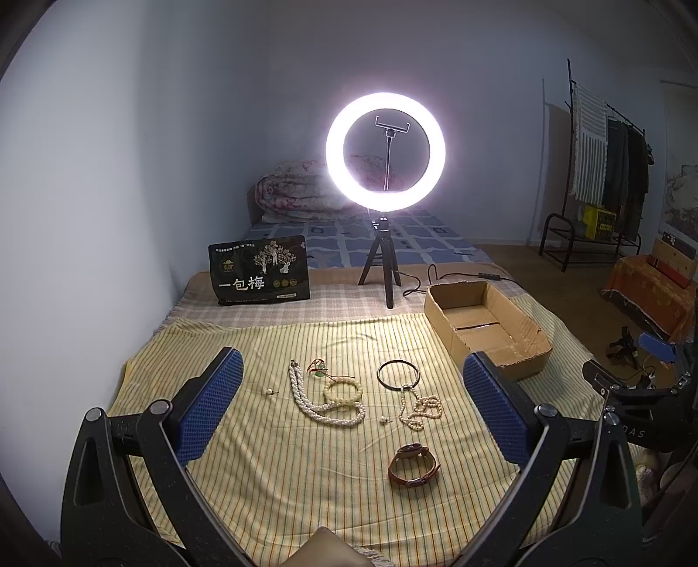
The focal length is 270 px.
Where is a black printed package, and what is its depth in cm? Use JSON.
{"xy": [265, 270], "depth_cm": 60.5}
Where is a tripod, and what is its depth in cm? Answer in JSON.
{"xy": [384, 240], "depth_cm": 60.9}
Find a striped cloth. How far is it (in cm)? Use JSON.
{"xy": [277, 475], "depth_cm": 25.7}
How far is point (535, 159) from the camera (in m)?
1.70
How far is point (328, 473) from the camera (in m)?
0.27
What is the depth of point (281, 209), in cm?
128.0
